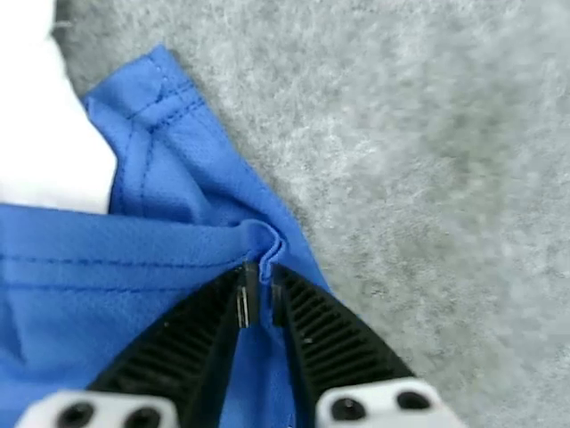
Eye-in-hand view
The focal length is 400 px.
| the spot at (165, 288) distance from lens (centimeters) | 11.3 |
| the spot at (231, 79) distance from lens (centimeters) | 13.0 |
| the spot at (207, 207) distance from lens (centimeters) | 12.5 |
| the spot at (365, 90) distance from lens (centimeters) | 13.7 |
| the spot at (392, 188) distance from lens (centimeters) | 14.9 |
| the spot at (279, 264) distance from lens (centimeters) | 13.0 |
